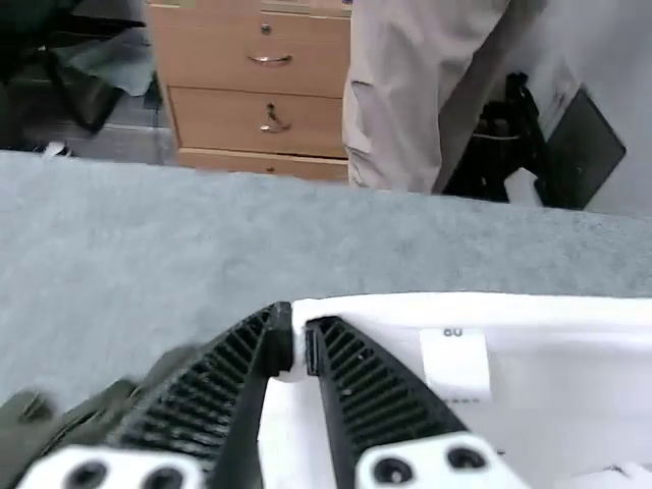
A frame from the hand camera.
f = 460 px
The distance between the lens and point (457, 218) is forty-two centimetres.
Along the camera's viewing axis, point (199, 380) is ten centimetres out.
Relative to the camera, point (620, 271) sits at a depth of thirty-seven centimetres.
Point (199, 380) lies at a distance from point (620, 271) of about thirty-eight centimetres.
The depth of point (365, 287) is thirty-eight centimetres.
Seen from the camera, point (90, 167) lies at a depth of fifty centimetres.
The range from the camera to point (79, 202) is forty-six centimetres.
